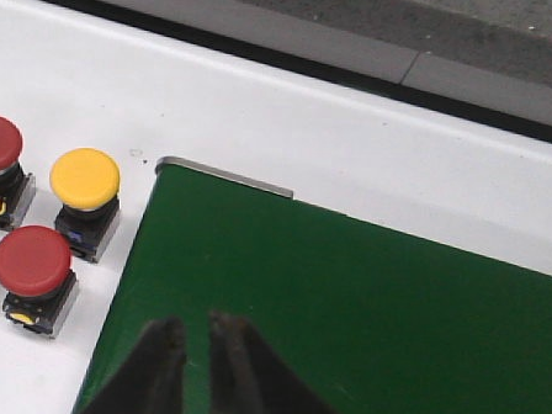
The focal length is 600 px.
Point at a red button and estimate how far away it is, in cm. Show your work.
Position in the image: (33, 255)
Edges: (32, 226), (32, 296)
Apparent size = 296 - 226 = 70 px
Actual size ~ 3.6 cm
Depth = focal length * actual size / apparent size = 600 * 3.6 / 70 = 30.9 cm
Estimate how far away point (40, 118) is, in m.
0.431
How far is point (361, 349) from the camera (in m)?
0.309
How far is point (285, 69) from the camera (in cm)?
48.9
